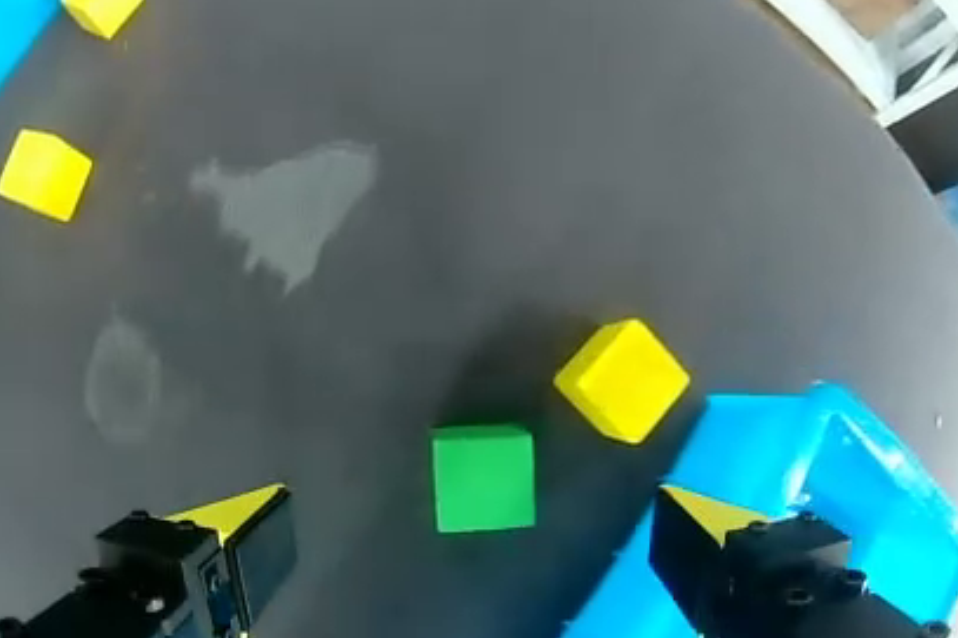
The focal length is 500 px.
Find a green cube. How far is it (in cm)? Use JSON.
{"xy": [481, 481], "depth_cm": 13.9}
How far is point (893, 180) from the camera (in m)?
0.208
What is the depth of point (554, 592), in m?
0.167
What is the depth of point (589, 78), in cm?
18.8
